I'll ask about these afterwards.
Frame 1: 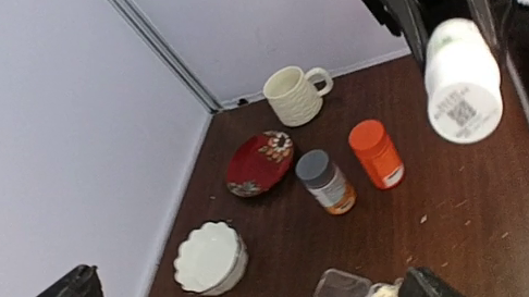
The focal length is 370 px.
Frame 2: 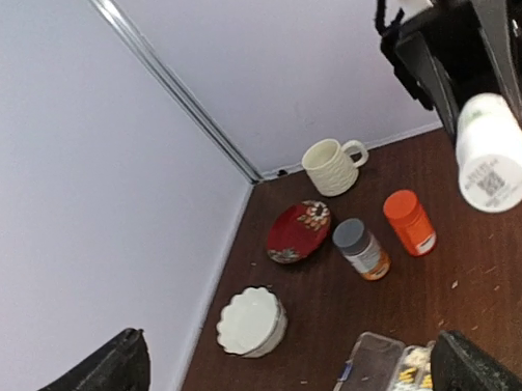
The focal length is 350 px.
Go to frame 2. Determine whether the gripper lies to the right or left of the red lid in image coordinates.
left
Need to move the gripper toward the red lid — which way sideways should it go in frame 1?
right
